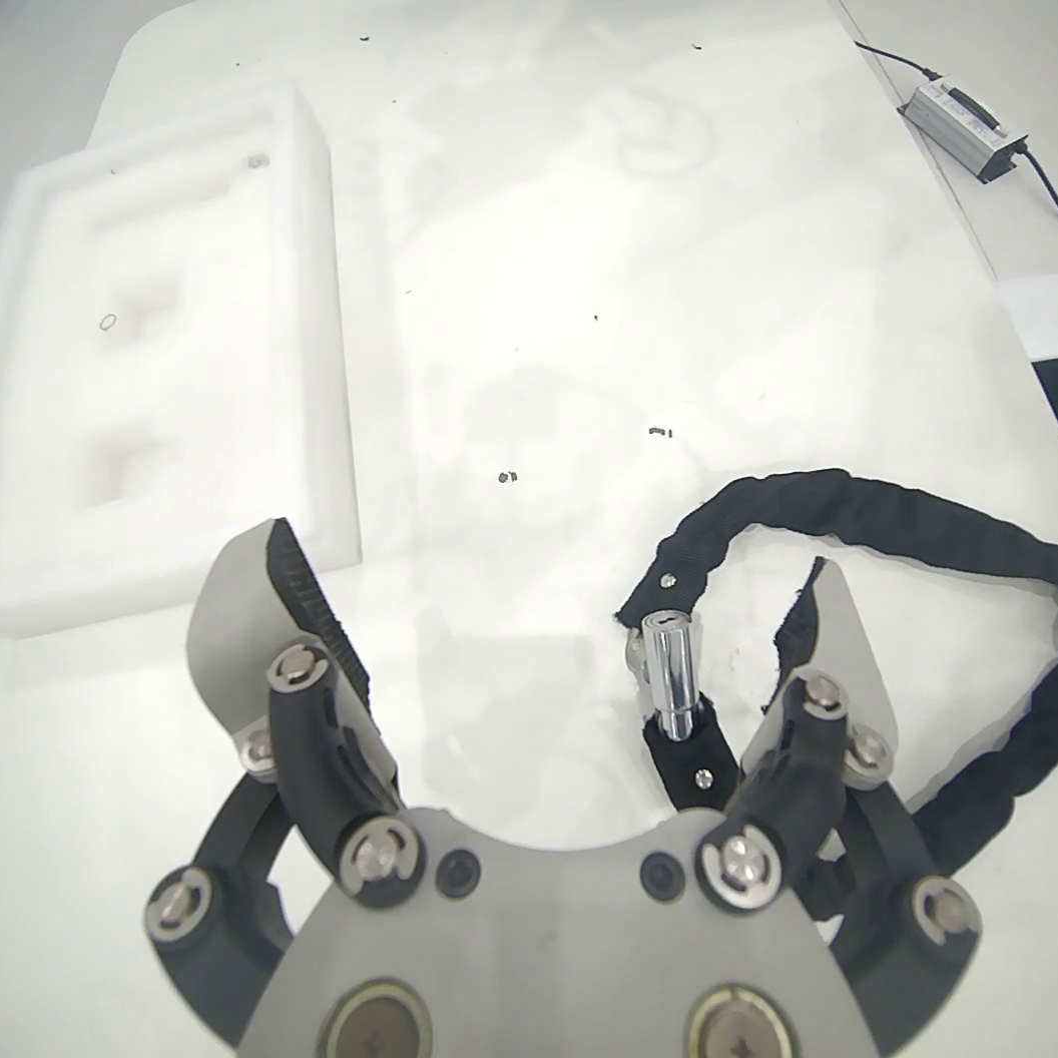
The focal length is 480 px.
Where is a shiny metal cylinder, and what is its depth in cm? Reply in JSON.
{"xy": [665, 629], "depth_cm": 17.8}
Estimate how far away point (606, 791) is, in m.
0.20
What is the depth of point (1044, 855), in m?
0.18
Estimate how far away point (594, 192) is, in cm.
28.9
